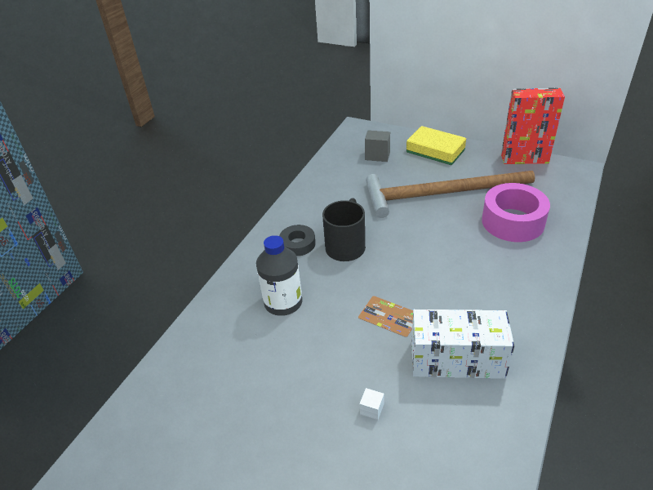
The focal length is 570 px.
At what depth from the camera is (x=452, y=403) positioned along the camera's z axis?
0.789m

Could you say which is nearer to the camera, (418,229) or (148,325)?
(418,229)

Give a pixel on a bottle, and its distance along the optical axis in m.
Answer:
(279, 278), 0.869 m

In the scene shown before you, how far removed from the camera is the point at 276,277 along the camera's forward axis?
86.7 centimetres

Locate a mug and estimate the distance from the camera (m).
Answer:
(347,237), 0.974 m

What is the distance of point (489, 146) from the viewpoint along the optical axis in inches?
49.41

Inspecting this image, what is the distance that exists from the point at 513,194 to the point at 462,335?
0.396m

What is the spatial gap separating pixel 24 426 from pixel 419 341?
1.399 metres

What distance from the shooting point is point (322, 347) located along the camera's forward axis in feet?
2.868

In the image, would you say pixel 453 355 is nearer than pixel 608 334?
Yes

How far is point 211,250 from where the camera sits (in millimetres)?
2187

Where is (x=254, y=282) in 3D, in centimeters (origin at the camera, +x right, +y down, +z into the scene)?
(-12.5, 6.5, 98.6)

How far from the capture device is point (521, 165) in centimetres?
119.5

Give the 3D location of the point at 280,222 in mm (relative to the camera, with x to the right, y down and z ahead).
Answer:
(-89, -43, 1104)

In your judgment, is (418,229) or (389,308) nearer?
(389,308)

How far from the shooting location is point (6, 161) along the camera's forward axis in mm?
1728

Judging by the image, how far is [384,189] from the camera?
1.121 meters

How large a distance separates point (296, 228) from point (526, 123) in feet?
1.653

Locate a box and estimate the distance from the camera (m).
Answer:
(461,343), 0.771 m

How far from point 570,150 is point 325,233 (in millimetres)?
741
